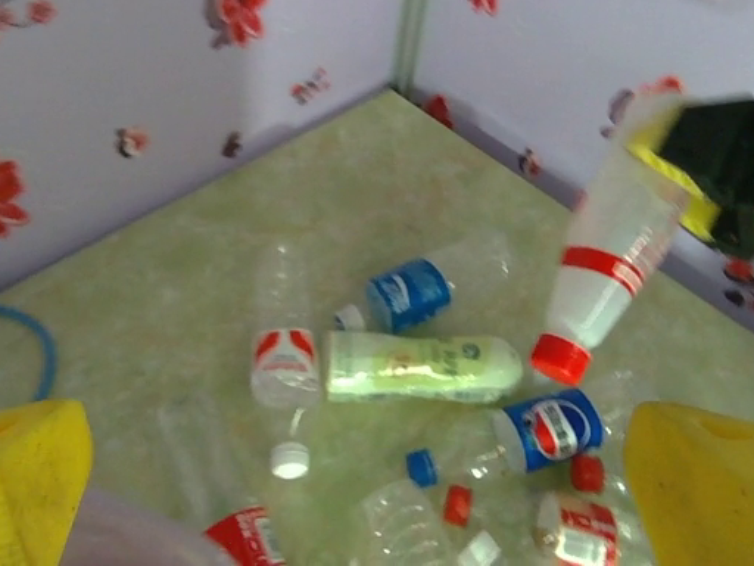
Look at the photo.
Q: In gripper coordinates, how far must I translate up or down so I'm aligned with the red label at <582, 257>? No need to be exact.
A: 0.11 metres down
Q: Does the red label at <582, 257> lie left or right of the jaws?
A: right
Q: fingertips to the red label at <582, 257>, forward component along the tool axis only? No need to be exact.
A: 0.21 metres
